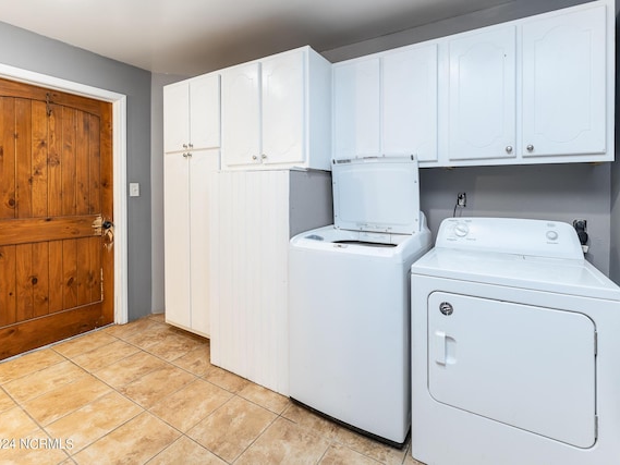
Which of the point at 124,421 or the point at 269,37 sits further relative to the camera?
the point at 269,37

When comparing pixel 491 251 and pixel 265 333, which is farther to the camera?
pixel 265 333

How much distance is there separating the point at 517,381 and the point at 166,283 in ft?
8.30

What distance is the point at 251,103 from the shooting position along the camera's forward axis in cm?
217

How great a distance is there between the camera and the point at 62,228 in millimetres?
2684

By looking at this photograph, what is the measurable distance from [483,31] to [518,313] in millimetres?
1457

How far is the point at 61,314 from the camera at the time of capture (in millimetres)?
2723

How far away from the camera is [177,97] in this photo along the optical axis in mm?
2585

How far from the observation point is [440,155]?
5.99 feet

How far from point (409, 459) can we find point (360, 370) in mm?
428

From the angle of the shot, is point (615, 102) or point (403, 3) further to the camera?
point (403, 3)

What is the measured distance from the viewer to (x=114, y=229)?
297cm

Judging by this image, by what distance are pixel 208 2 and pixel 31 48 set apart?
4.71ft

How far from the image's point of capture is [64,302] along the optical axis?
2742 millimetres

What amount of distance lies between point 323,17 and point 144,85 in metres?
1.92

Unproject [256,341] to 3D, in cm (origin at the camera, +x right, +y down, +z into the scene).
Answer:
(-33, 68, 206)

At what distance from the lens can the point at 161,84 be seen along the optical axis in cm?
318

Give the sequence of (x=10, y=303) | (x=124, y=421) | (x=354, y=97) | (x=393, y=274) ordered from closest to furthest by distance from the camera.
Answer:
(x=393, y=274) < (x=124, y=421) < (x=354, y=97) < (x=10, y=303)

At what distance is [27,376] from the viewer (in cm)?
219

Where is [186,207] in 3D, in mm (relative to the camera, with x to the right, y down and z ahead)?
(-961, -198, 2593)

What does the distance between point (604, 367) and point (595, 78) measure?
126 cm

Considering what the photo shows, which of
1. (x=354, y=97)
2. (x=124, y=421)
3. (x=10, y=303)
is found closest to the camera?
(x=124, y=421)

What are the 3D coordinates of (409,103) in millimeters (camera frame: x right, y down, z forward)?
(591, -763, 1894)
